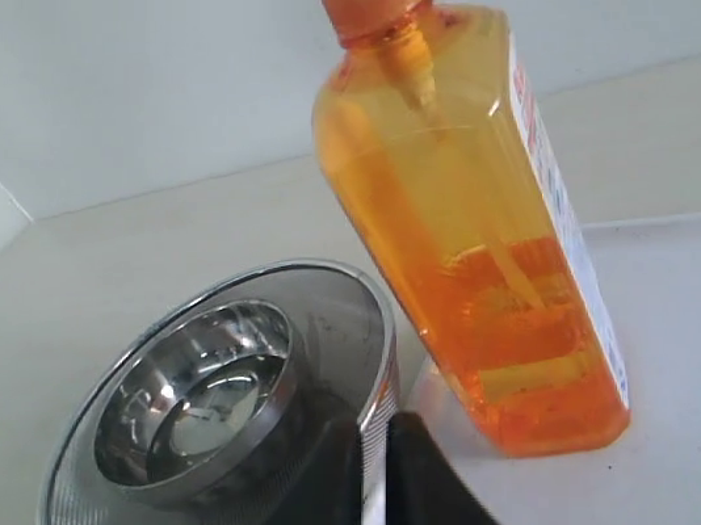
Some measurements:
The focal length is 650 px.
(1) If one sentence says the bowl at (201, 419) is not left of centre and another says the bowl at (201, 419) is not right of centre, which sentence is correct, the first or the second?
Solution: The second.
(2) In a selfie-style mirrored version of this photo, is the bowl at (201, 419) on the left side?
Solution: No.
